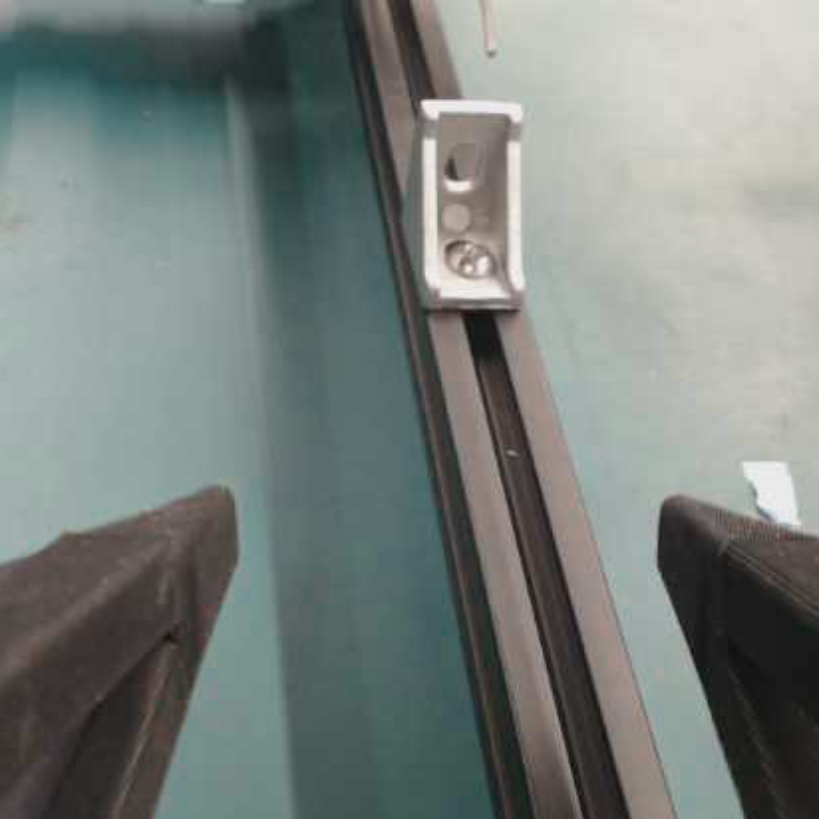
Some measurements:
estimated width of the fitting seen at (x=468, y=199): 2.0 cm
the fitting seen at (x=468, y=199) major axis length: 3.8 cm
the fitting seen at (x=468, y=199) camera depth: 24.6 cm
